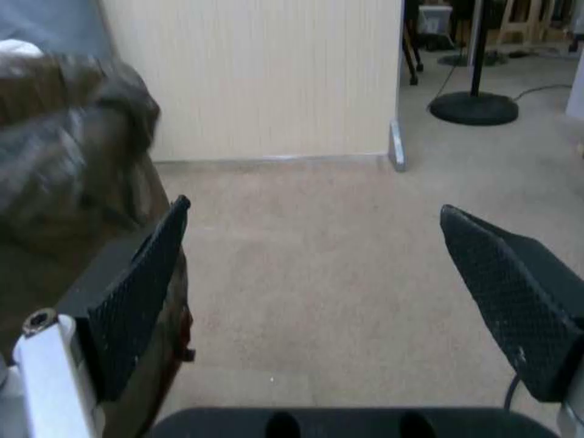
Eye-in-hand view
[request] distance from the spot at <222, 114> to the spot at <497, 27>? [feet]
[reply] Somewhere around 10.1 feet.
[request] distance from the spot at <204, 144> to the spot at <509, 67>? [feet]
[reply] Somewhere around 7.4 feet.
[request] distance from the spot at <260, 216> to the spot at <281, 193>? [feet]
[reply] Somewhere around 0.4 feet.
